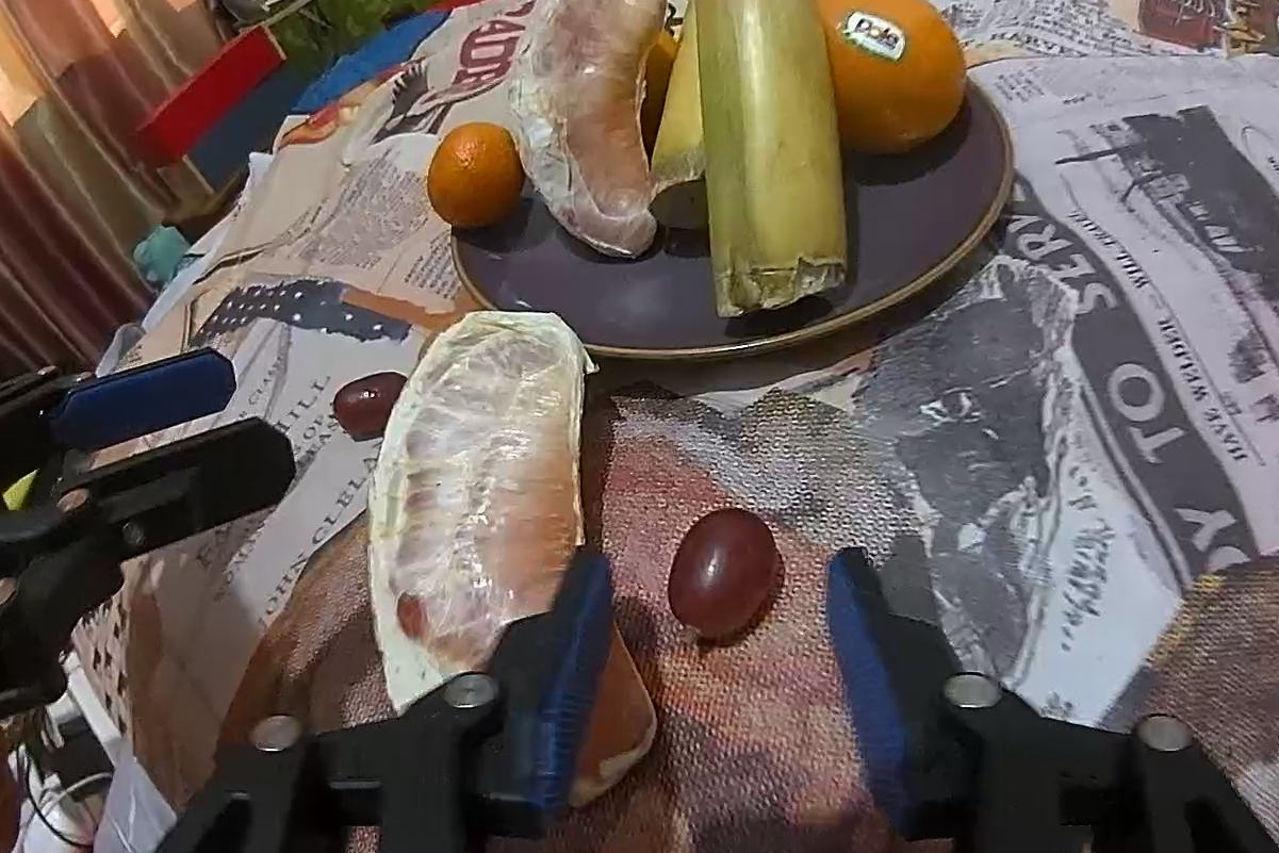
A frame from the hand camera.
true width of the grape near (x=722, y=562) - 0.026 m
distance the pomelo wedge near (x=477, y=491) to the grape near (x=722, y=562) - 0.054 m
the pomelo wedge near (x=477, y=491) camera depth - 0.132 m
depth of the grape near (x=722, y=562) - 0.123 m
